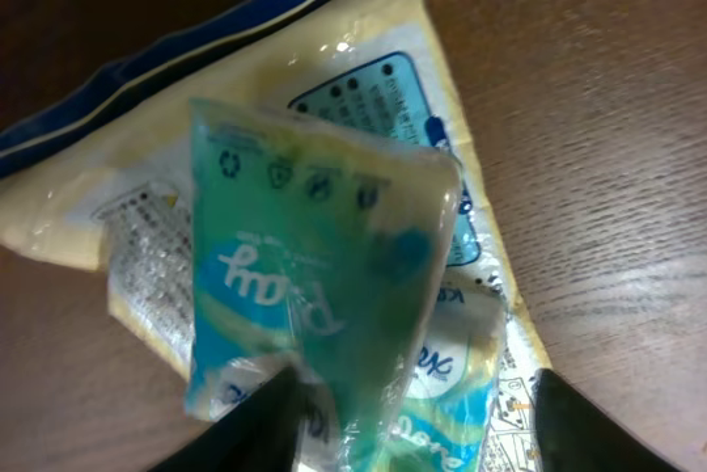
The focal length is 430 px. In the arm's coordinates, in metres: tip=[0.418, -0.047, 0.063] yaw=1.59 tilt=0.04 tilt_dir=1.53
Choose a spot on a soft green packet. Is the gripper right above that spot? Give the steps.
Soft green packet: at (327, 201)
Going straight down, the gripper lands at: (408, 249)
Gap right in the picture ≈ -0.017 m
Gap up in the picture ≈ 0.042 m
Picture right, in the arm's axes = (cos(yaw), sin(yaw)) = (cos(1.59), sin(1.59)) = (-0.019, 1.000)
Picture up, in the arm's axes = (-sin(yaw), cos(yaw)) = (-1.000, -0.019)
Move = gap right × picture right + gap up × picture up = -0.017 × (-0.019, 1.000) + 0.042 × (-1.000, -0.019) = (-0.042, -0.018) m
Target = tip + move = (0.418, -0.047) + (-0.042, -0.018) = (0.376, -0.065) m
Length of the move = √((-0.042)² + (-0.018)²) = 0.046 m
Lined up (within 0.02 m)? 0.046 ≥ 0.02, so no
